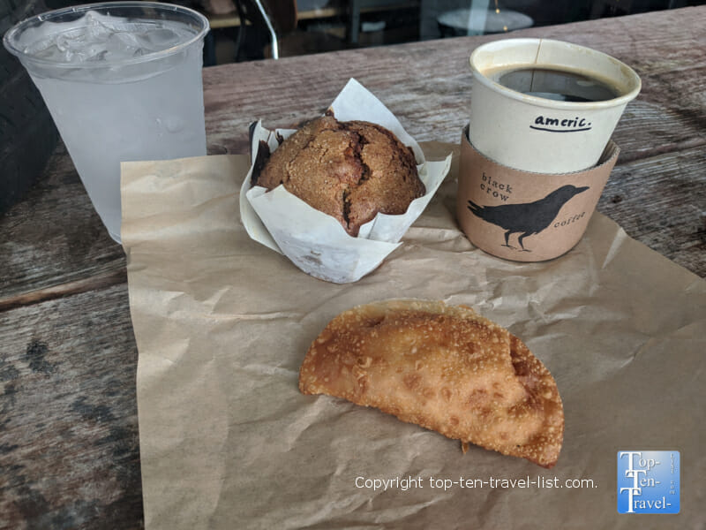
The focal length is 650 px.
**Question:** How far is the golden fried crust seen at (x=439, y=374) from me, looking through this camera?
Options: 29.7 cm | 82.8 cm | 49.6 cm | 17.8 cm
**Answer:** 29.7 cm

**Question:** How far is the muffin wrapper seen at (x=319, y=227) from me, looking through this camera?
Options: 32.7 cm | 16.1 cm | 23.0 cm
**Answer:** 32.7 cm

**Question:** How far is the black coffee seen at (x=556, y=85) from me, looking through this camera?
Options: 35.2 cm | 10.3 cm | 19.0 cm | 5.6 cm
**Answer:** 35.2 cm

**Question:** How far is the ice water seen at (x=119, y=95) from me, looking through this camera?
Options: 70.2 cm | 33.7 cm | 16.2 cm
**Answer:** 33.7 cm

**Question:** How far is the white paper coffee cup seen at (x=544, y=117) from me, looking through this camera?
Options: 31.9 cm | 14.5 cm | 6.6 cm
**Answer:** 31.9 cm

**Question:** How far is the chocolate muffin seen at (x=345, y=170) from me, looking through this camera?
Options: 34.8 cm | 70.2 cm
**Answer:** 34.8 cm

